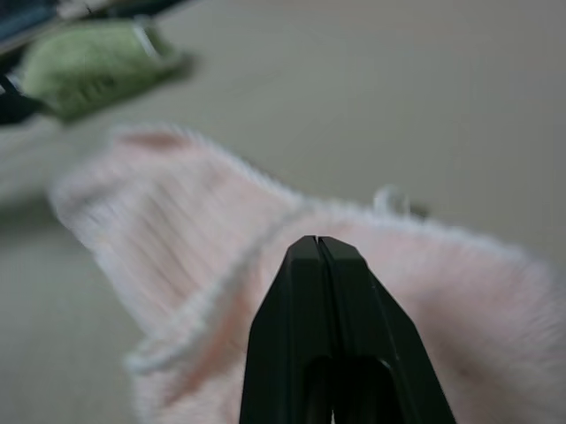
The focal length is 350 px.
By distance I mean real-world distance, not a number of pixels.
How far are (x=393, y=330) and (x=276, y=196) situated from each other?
0.158m

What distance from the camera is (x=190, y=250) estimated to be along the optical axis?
215 millimetres

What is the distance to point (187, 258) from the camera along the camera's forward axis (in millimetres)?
212

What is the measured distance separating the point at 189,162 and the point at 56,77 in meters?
0.260

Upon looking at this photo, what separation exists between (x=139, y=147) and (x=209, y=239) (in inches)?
5.27

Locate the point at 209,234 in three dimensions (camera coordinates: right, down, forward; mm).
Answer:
(-43, 14, 218)

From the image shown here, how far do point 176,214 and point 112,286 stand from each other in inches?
2.39

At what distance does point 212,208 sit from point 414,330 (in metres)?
0.181

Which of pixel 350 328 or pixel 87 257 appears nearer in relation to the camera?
pixel 350 328

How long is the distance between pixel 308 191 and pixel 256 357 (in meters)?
0.161

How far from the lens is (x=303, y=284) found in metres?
0.070

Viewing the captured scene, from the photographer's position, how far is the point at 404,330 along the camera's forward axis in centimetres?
6.4

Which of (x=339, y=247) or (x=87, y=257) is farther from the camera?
(x=87, y=257)

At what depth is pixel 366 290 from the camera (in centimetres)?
6.9

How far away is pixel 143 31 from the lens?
1.276ft

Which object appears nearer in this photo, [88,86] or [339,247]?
[339,247]

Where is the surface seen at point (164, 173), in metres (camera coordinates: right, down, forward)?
(-0.087, -0.029, 0.270)

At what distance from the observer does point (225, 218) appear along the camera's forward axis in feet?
0.728

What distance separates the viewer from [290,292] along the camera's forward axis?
6.8 centimetres

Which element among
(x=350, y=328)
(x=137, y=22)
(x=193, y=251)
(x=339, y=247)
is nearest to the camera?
(x=350, y=328)

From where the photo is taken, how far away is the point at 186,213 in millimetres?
236

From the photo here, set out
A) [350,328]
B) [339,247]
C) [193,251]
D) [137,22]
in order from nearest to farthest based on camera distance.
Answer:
[350,328] → [339,247] → [193,251] → [137,22]

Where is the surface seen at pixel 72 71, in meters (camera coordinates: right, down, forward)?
(-0.238, -0.163, 0.400)
